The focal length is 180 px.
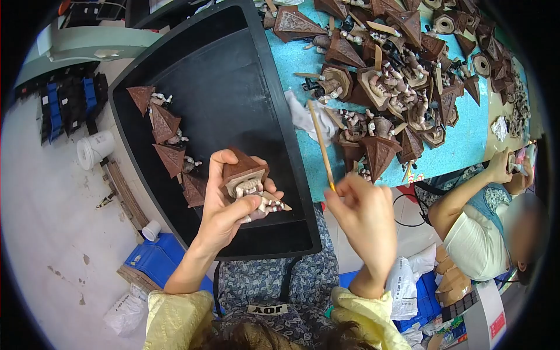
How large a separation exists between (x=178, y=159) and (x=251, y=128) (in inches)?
5.80

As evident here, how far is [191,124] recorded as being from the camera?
31.6cm

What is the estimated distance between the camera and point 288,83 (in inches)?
10.74

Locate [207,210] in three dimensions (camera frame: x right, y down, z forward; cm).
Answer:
(-7.8, 3.6, 20.3)

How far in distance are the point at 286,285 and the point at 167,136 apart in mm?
419

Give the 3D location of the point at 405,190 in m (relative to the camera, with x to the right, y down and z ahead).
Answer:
(0.666, 0.052, 0.729)

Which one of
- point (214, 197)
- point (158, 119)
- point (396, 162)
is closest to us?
point (214, 197)

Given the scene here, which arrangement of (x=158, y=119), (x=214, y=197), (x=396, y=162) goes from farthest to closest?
(x=396, y=162)
(x=158, y=119)
(x=214, y=197)

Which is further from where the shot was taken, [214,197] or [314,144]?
[314,144]

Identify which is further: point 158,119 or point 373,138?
point 158,119

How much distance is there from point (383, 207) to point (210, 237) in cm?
19.4

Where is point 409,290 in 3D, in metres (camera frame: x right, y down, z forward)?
(1.267, 1.028, 1.072)

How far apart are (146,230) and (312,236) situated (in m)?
1.674

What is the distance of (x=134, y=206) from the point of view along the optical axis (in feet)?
4.417

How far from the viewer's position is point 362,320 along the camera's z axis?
0.198 m

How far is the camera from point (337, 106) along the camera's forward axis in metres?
0.280

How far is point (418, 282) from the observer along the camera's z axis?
1.205 metres

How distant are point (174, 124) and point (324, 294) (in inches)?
20.28

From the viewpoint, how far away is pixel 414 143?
0.236 m

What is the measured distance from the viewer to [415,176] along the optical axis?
1.048ft

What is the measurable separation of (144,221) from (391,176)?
1.994 m

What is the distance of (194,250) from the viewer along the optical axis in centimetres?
21.1
